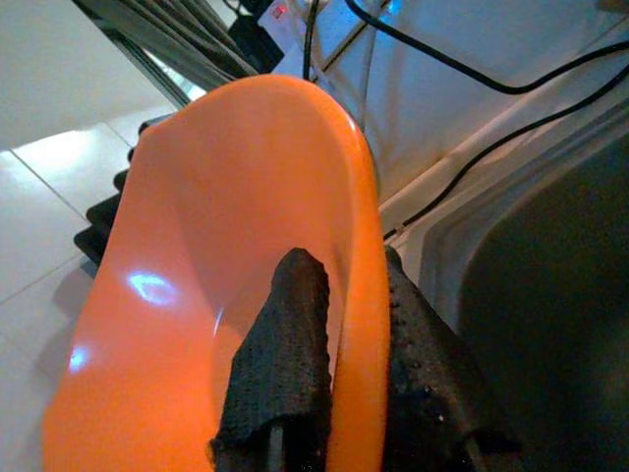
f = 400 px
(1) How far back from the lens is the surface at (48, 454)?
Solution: That's 7.0 inches.
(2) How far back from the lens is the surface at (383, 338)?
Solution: That's 2.4 inches.
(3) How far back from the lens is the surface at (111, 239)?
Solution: That's 7.8 inches.
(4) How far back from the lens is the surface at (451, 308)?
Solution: That's 11.2 inches.
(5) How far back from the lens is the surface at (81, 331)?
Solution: That's 7.5 inches.
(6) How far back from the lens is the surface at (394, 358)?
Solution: That's 2.4 inches.
